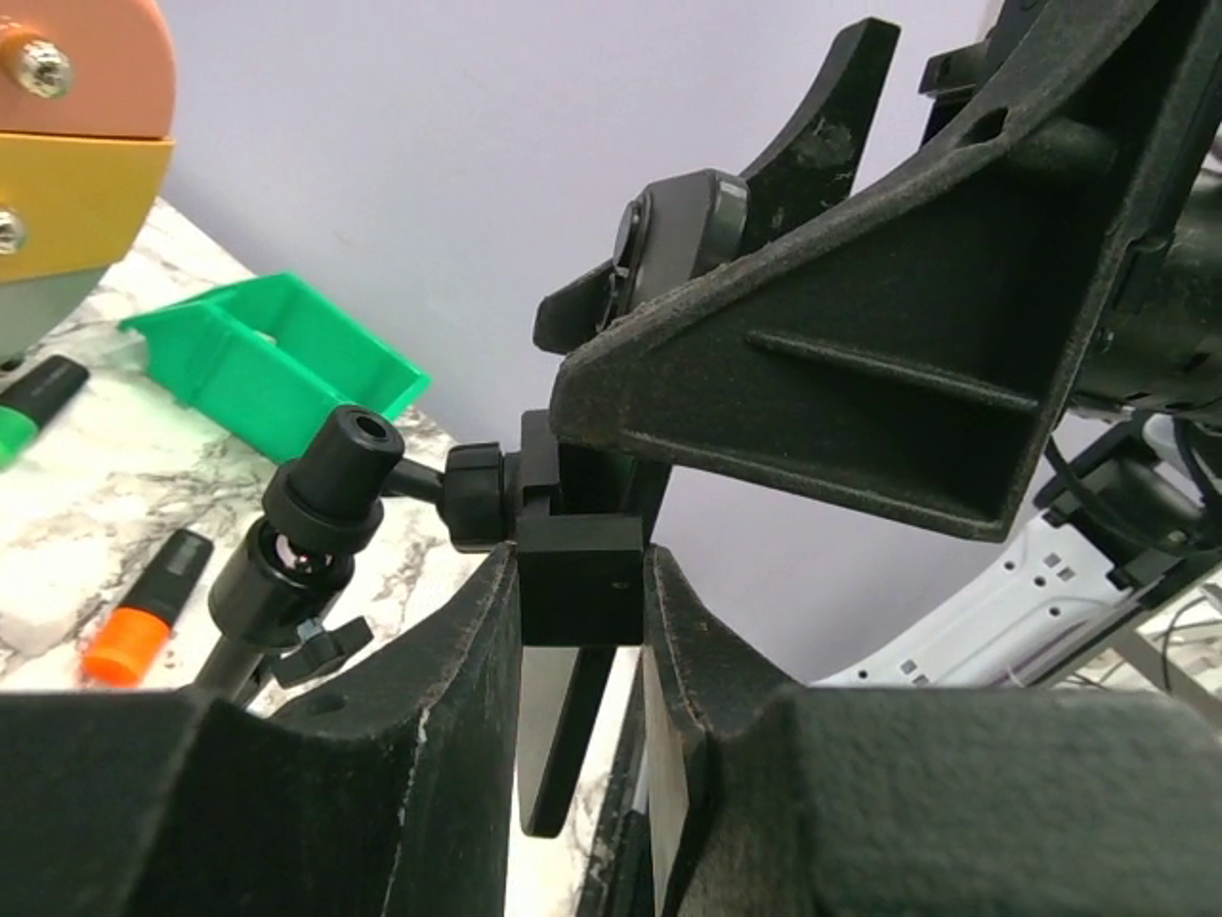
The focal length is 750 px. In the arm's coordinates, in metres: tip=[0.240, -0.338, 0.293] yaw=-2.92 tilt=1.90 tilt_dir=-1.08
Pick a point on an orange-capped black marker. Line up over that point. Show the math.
Orange-capped black marker: at (134, 635)
Where the gripper would land: (583, 562)
Gap right in the picture ≈ -0.091 m
Gap up in the picture ≈ 0.163 m (as if seen from straight overhead; perspective puts the point's pixel below the landing spot)
Picture right, in the arm's axes = (cos(yaw), sin(yaw)) = (cos(-2.92), sin(-2.92)) = (-0.976, -0.220)
Picture up, in the arm's axes = (-sin(yaw), cos(yaw)) = (0.220, -0.976)
Move = gap right × picture right + gap up × picture up = -0.091 × (-0.976, -0.220) + 0.163 × (0.220, -0.976) = (0.125, -0.139) m
Goal = tip + move = (0.240, -0.338) + (0.125, -0.139) = (0.365, -0.477) m
Distance to move = √(0.125² + (-0.139)²) = 0.187 m
Lined up already (within 0.02 m)? 0.187 ≥ 0.02, so no
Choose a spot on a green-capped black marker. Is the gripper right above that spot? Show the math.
Green-capped black marker: at (31, 402)
Where the gripper would land: (583, 562)
Gap right in the picture ≈ -0.218 m
Gap up in the picture ≈ 0.267 m
Picture right, in the arm's axes = (cos(yaw), sin(yaw)) = (cos(-2.92), sin(-2.92)) = (-0.976, -0.220)
Picture up, in the arm's axes = (-sin(yaw), cos(yaw)) = (0.220, -0.976)
Move = gap right × picture right + gap up × picture up = -0.218 × (-0.976, -0.220) + 0.267 × (0.220, -0.976) = (0.272, -0.213) m
Goal = tip + move = (0.240, -0.338) + (0.272, -0.213) = (0.512, -0.551) m
Distance to move = √(0.272² + (-0.213)²) = 0.345 m
Lined up (within 0.02 m)? 0.345 ≥ 0.02, so no
